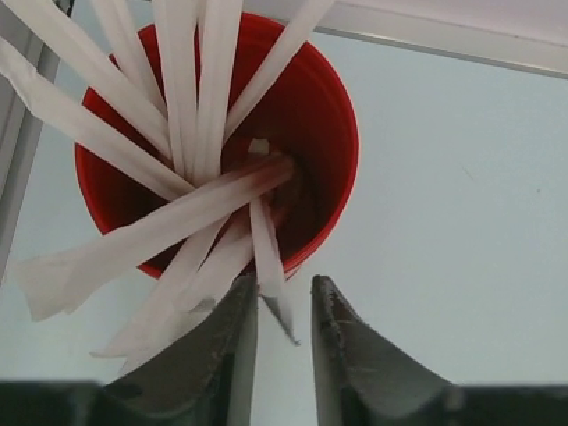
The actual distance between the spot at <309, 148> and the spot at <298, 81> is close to 2.4 inches.
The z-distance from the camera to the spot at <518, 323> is 13.3 inches.
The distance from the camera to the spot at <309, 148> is 11.3 inches.
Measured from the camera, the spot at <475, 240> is 13.6 inches away.
